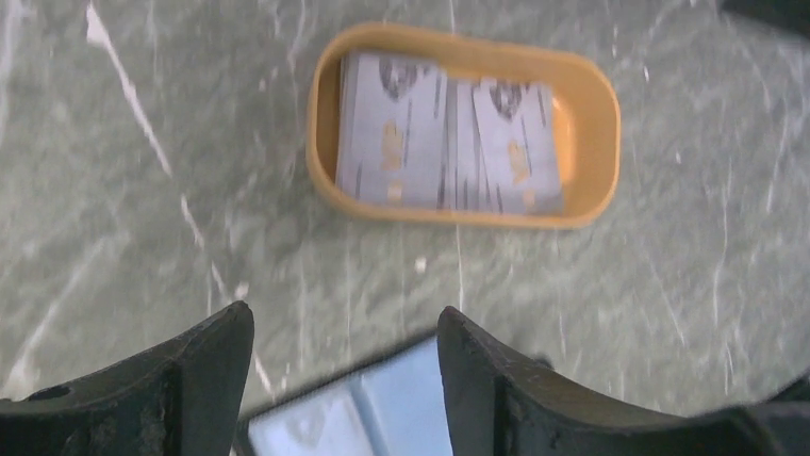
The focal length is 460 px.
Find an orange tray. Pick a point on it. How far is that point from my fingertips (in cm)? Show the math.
Where the fingertips would meet: pixel (343, 312), depth ≈ 14.9 cm
Orange tray: pixel (472, 59), depth ≈ 28.0 cm
Forward = object depth − fingertip depth = 28.0 − 14.9 = 13.1 cm
Right of the fingertips ≈ 7.3 cm
Down from the fingertips ≈ -13.9 cm
Total distance = √(forward² + right² + down²) = √(13.1² + 7.3² + (-13.9)²) = 20.4 cm
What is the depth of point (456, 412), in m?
0.12
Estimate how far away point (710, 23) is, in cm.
35.2
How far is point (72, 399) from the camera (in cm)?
7.2
